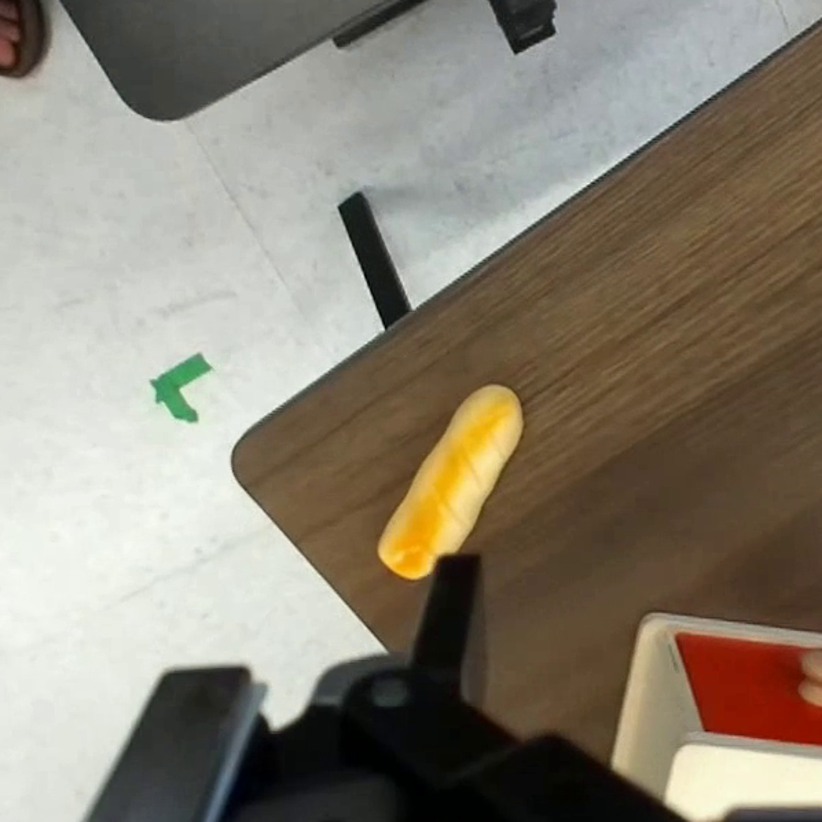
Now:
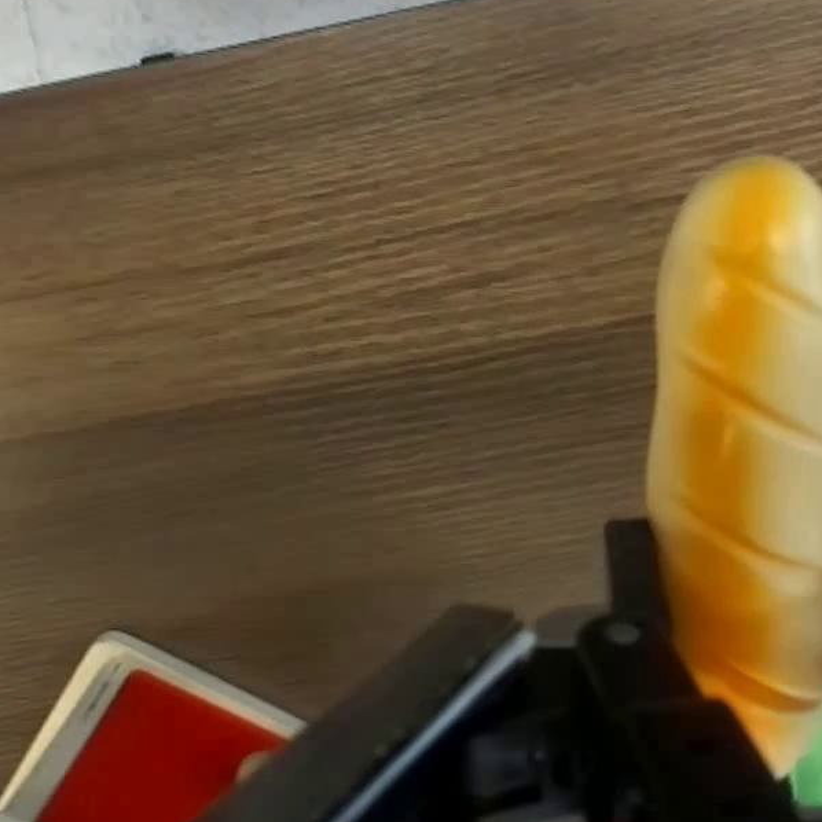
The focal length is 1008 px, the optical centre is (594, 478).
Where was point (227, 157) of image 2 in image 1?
[627, 252]
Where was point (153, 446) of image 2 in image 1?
[633, 472]
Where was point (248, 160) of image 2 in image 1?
[641, 248]
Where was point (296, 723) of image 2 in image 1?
[791, 636]
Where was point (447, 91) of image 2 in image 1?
[762, 140]
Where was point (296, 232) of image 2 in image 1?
[687, 284]
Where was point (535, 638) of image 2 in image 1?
on the gripper
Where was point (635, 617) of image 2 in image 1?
on the gripper
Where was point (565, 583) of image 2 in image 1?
out of view
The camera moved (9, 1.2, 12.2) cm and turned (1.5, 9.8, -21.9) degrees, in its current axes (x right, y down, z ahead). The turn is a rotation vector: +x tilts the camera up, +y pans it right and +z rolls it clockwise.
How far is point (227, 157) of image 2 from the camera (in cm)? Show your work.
Match in image 1: (627, 252)
Lens distortion: small
Corrected for the turn = (627, 252) rotated by (-1.5, -9.8, 21.9) degrees = (535, 275)
Shift in x = 535 - 227 = 308 px
Pixels from centre = 535 - 594 = -59 px
Depth = (focal length * move right - pixels from centre * move ahead) / shift = (1008 * 9 - (-59) * 12.2) / 308 = (9072 - (-719.8)) / 308 = 9791.8 / 308 = 31.8 cm
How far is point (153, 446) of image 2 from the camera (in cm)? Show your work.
Match in image 1: (633, 472)
Lens distortion: small
Corrected for the turn = (633, 472) rotated by (-1.5, -9.8, 21.9) degrees = (458, 480)
Shift in x = 458 - 153 = 305 px
Pixels from centre = 458 - 594 = -136 px
Depth = (focal length * move right - pixels from centre * move ahead) / shift = (1008 * 9 - (-136) * 12.2) / 305 = (9072 - (-1659.2)) / 305 = 10731.2 / 305 = 35.2 cm
